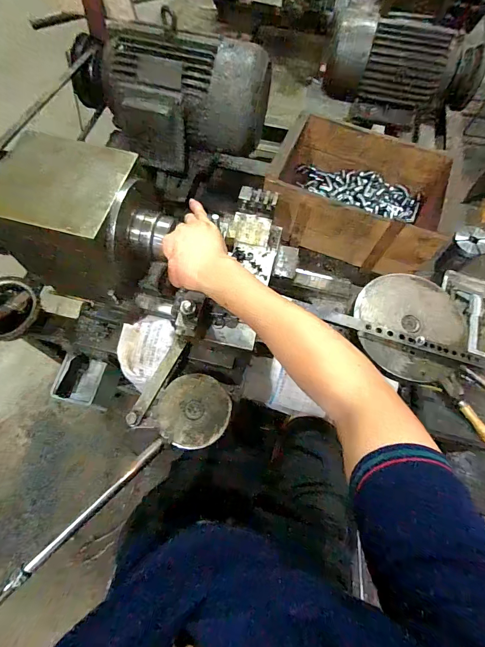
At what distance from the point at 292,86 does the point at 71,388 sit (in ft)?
3.585

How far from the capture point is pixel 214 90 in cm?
62.1

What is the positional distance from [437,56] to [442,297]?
1.959ft

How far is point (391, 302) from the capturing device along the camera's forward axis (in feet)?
1.892

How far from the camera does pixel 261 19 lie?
3.596ft

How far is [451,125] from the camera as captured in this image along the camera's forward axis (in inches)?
38.88

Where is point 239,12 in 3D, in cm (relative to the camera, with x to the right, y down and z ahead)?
(-1.0, -100.6, 109.9)

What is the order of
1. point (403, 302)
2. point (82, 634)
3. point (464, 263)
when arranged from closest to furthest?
point (82, 634)
point (403, 302)
point (464, 263)

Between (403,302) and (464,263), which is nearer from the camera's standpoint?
(403,302)

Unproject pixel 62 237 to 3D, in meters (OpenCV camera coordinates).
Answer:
(-0.317, -0.152, 0.600)

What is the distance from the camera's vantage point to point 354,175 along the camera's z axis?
79.9cm

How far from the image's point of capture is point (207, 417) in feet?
1.526

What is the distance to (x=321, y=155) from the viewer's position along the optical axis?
0.847 meters

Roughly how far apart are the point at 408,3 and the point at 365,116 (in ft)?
1.268

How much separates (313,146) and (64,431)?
1.295 metres

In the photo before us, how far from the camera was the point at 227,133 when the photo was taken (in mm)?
675

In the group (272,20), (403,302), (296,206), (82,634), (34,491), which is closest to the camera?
(82,634)

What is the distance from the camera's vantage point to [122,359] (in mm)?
686

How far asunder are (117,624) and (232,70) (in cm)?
77.6

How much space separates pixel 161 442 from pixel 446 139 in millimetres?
1141

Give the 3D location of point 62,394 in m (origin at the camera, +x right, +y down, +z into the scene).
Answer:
(-0.355, 0.140, 0.669)

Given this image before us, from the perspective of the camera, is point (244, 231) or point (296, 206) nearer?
point (244, 231)

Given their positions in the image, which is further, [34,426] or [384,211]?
[34,426]
